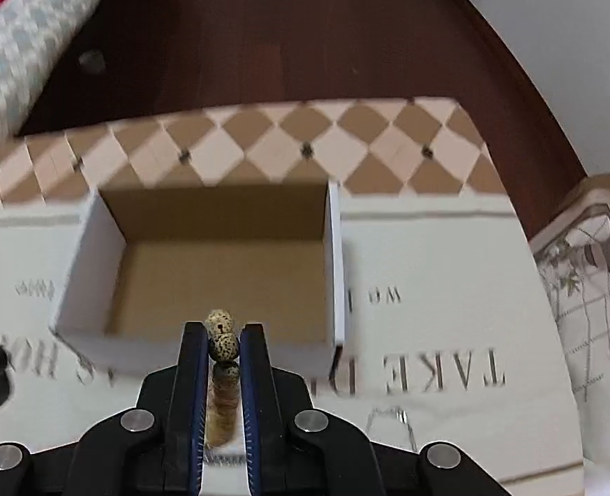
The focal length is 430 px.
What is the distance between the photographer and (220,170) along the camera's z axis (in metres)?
0.397

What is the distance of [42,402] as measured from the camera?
27.0 centimetres

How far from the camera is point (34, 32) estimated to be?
604mm

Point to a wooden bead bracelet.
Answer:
(222, 345)

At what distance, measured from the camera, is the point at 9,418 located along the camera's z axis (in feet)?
0.850

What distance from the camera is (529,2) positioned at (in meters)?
0.985

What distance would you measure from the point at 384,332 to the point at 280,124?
0.779ft

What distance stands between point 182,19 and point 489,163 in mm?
1445

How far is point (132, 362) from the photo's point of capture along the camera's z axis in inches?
10.59

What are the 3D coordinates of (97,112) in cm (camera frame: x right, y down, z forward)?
(-61.2, -41.0, 113.6)

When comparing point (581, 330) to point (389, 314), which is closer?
point (389, 314)

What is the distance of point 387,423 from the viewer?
0.276 metres

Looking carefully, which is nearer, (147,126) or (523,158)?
(147,126)

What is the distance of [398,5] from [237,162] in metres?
1.463

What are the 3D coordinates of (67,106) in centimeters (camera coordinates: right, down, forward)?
(-73.8, -45.0, 115.7)

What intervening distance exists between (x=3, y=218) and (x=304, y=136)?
0.325 m

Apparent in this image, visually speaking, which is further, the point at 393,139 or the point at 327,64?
the point at 327,64

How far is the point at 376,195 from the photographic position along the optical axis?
1.252 ft

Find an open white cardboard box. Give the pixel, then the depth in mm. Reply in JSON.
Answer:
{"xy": [219, 268], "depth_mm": 339}
